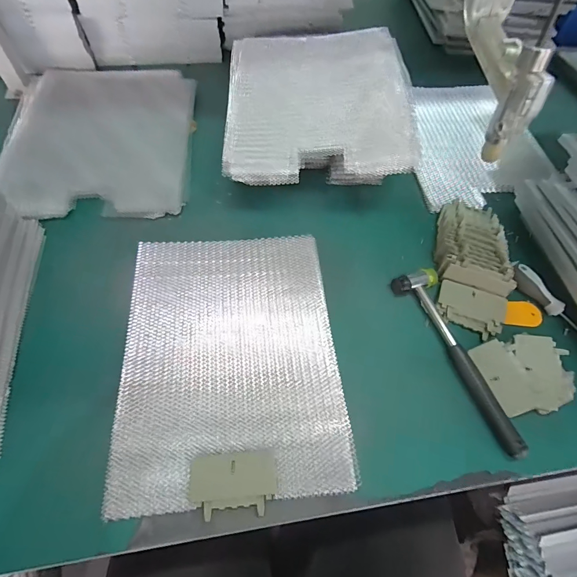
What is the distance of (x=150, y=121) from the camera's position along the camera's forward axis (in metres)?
0.602

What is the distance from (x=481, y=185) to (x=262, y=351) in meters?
0.477

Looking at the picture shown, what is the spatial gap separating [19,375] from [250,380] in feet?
0.855

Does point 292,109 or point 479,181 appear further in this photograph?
point 479,181

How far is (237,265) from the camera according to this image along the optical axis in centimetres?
49.5

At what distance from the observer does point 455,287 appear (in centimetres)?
48.6

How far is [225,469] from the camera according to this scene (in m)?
0.360

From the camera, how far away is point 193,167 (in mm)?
563

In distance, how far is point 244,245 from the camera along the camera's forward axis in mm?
510

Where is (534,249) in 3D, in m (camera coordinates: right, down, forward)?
(0.377, -0.060, 0.535)

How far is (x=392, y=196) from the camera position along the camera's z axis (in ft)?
1.900

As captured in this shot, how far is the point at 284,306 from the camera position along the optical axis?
1.522ft

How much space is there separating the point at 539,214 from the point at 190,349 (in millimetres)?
516

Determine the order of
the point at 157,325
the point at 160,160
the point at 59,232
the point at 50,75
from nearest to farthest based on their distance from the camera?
the point at 157,325 → the point at 59,232 → the point at 160,160 → the point at 50,75

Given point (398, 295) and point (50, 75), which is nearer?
point (398, 295)

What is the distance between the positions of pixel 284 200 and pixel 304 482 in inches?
15.98

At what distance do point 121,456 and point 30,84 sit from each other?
2.258 ft

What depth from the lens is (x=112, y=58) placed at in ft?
2.321

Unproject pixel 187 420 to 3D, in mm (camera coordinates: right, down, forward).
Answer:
(-110, 145, 382)

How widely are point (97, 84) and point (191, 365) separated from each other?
0.549m

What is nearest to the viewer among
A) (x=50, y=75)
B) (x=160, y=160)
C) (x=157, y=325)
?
(x=157, y=325)

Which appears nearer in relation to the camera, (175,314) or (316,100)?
(175,314)

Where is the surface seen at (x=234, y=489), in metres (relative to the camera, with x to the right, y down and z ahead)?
(-0.055, 0.203, 0.352)
